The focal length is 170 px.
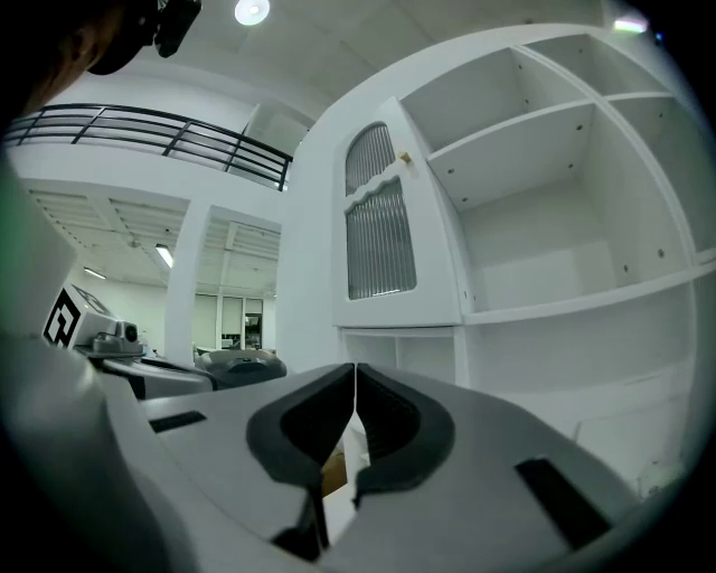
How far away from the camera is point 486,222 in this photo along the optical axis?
390 millimetres

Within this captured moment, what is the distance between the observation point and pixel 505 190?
32.8cm

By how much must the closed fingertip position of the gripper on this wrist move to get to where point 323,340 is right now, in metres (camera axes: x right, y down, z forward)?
(-0.190, 0.276, 0.799)

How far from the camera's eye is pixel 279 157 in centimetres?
203.5

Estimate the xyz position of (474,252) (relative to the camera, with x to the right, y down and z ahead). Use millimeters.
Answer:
(321, -82, 411)

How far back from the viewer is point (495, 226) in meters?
0.372

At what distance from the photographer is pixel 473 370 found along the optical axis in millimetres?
260

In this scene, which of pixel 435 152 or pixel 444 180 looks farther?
pixel 444 180

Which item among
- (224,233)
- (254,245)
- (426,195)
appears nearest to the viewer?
(426,195)

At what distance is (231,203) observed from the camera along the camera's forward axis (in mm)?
1372

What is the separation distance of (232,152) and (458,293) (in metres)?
2.822

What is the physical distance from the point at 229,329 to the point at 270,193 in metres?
5.288

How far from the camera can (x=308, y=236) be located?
121.2 centimetres

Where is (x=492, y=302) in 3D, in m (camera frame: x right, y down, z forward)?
(0.344, 0.053, 0.367)

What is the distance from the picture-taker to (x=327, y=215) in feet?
3.420

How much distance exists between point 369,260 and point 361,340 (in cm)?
21.8

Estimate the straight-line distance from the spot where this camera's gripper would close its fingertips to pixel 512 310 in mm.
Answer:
234

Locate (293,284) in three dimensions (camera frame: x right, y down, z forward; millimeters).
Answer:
(-526, 22, 1305)

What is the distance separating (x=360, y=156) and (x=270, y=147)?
2.539 m

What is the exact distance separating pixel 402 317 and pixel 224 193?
2022 mm

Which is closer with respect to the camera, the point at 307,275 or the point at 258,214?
the point at 307,275

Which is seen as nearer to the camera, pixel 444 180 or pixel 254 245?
pixel 444 180

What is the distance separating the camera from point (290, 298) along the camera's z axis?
1.333m

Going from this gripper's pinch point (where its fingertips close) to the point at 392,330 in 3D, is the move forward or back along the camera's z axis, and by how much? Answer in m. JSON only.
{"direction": "forward", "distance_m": 0.200}

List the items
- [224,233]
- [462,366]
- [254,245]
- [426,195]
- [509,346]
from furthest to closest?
1. [254,245]
2. [224,233]
3. [509,346]
4. [426,195]
5. [462,366]

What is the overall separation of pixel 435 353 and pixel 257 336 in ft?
21.264

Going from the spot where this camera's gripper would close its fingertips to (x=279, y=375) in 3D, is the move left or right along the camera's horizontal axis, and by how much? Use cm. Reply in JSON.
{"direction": "left", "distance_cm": 42.2}
